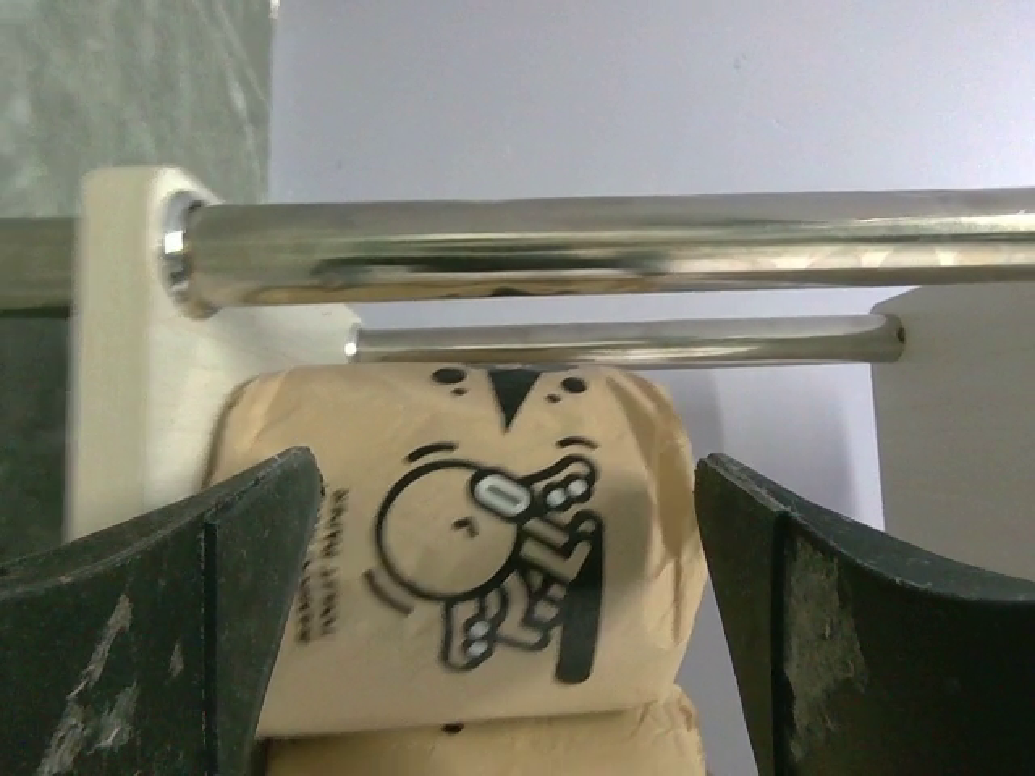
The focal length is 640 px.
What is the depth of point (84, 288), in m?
0.13
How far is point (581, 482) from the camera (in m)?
0.16
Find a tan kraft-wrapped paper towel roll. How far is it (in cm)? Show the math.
Position in the image: (505, 566)
Edges: (445, 366), (474, 720)
Size in pixels = sqrt((474 - 445)^2 + (720 - 366)^2) = 355 px
Real size ≈ 9.2 cm
Depth = focal length * real size / size in pixels = 640 * 9.2 / 355 = 16.6 cm
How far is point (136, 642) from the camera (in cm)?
8.2
